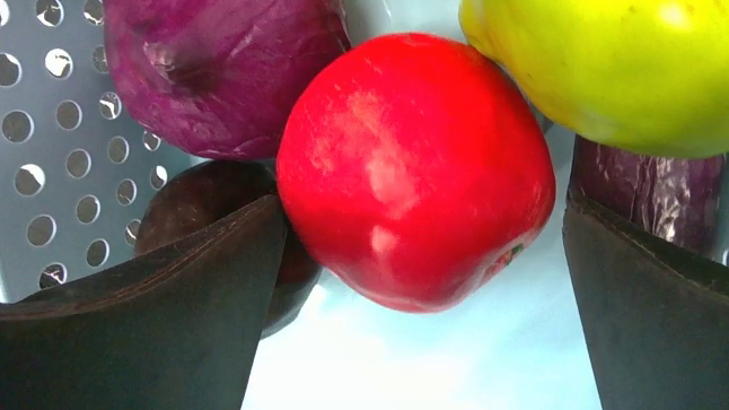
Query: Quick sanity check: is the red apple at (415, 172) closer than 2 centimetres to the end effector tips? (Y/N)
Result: N
